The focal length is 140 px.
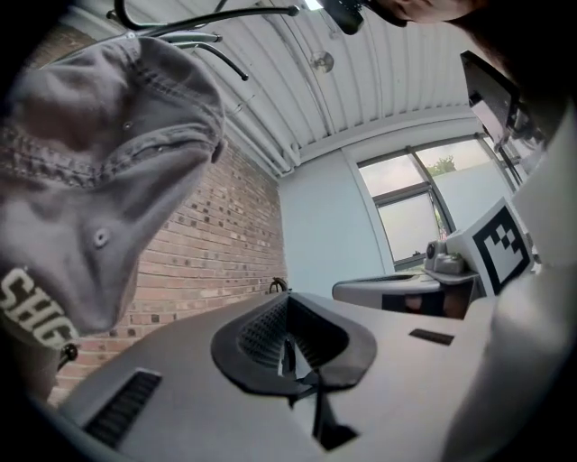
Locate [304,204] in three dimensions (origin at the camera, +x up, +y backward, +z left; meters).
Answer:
(0.317, -1.731, -0.227)

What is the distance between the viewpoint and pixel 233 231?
1012mm

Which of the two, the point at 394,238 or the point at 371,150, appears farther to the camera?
the point at 371,150

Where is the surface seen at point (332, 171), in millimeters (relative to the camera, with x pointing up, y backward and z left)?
(743, -1650, -593)

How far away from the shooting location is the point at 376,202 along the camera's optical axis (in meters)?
1.554

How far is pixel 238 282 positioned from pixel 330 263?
952 millimetres

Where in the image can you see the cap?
(91,198)

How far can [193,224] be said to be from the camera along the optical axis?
72.9 centimetres

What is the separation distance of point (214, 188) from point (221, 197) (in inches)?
3.47

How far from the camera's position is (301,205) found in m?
1.749

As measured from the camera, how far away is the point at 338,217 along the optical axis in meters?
1.484

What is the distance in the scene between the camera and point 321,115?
1394mm

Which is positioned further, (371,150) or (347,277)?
(371,150)

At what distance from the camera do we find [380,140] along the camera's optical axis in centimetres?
140.9

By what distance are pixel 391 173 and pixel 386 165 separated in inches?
6.22

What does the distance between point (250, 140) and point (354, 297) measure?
160.2 centimetres

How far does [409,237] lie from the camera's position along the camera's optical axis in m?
1.322

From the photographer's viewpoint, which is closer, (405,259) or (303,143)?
(405,259)
